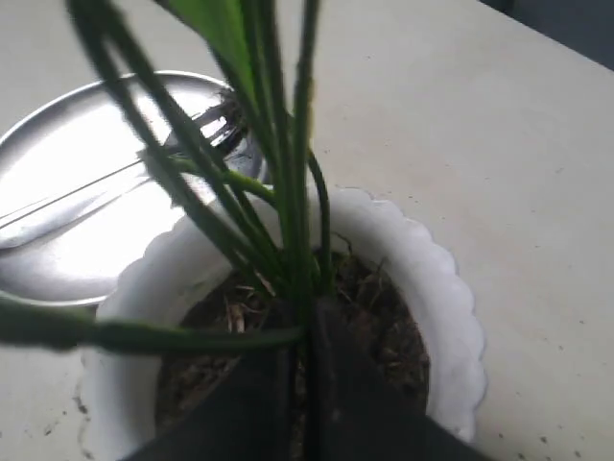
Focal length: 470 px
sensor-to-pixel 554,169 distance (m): 0.262
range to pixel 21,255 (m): 0.272
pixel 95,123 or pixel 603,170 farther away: pixel 95,123
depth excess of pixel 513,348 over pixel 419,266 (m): 0.059
